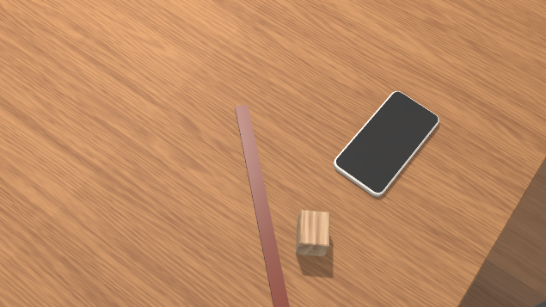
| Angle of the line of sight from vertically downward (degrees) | 31 degrees |
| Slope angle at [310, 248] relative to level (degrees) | 89 degrees |
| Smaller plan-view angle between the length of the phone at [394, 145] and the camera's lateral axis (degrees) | 52 degrees |
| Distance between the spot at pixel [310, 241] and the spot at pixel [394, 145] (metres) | 0.189 metres |
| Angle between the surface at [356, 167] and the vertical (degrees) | 90 degrees |
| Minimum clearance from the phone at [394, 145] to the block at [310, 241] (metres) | 0.069 metres |
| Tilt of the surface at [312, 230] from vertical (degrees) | 90 degrees |
